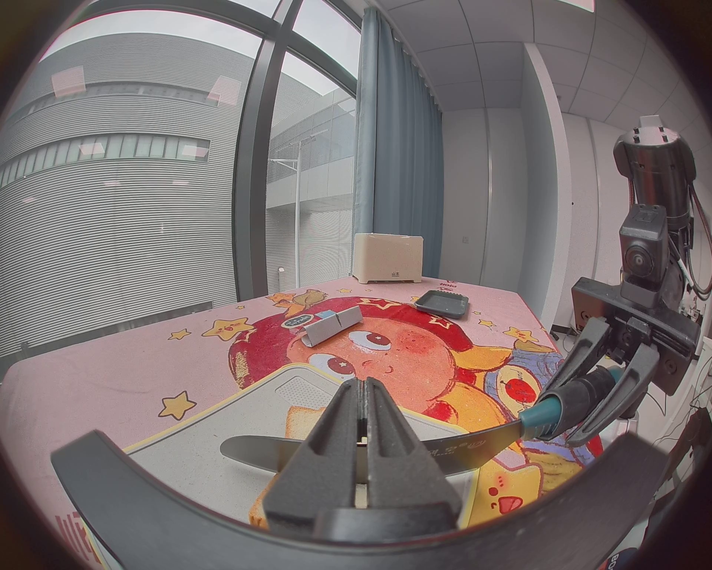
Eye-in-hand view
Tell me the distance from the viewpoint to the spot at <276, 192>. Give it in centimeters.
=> Approximately 82.0 centimeters
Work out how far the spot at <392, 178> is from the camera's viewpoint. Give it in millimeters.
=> Approximately 1020 millimeters
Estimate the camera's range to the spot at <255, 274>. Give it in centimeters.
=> Approximately 67.8 centimeters
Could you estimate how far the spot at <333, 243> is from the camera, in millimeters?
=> Approximately 1196 millimeters
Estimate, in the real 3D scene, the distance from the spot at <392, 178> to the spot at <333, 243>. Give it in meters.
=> Approximately 0.529 meters
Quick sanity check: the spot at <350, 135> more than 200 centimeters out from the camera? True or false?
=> False
